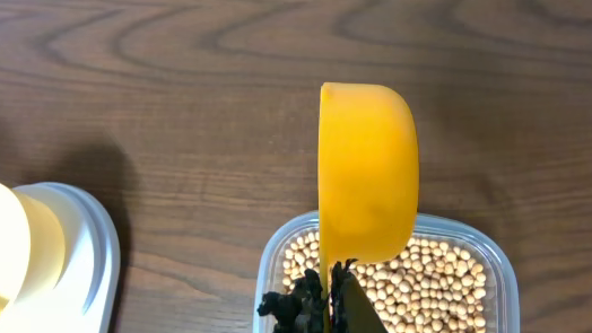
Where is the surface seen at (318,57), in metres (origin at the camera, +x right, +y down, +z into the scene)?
(0.021, -0.104, 0.349)

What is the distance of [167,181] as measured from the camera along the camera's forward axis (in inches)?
13.79

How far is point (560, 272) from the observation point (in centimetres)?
26.4

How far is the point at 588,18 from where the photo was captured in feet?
0.99

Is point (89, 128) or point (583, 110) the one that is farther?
point (89, 128)

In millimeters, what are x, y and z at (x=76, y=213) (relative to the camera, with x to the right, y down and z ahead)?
(-186, 40, 319)

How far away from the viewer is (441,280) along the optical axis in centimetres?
23.7

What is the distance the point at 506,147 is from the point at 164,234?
30.7cm

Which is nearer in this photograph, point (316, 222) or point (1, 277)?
point (316, 222)

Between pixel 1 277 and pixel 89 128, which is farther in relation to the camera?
pixel 89 128

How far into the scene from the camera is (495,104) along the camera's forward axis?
30.3cm

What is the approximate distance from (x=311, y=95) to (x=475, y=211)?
17.4 cm

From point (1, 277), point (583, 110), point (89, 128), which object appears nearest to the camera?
point (583, 110)

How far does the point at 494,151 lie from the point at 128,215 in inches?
13.04

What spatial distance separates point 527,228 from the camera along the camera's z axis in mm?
276

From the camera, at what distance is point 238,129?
34.8cm

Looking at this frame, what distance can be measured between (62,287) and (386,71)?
32.9cm

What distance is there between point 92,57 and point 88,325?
269 mm

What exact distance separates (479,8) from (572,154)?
0.499 ft

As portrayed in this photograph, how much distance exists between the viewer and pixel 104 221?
0.33 m

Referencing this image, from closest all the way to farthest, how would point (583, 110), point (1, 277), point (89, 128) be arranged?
point (583, 110), point (1, 277), point (89, 128)

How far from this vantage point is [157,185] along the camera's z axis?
35.2 centimetres

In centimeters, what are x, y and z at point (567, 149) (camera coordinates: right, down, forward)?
(22.0, -1.4, 28.3)
